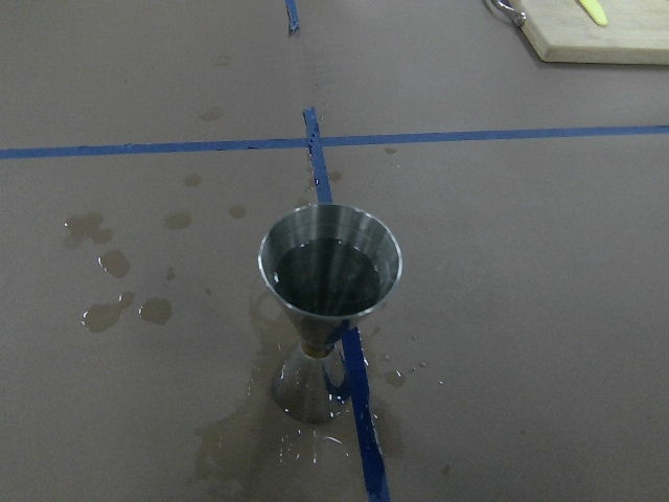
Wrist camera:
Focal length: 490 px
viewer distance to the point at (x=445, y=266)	309 millimetres
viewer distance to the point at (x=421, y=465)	237 millimetres
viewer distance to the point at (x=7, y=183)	321 millimetres
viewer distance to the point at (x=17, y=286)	277 millimetres
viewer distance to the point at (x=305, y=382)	248 millimetres
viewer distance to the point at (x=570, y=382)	269 millimetres
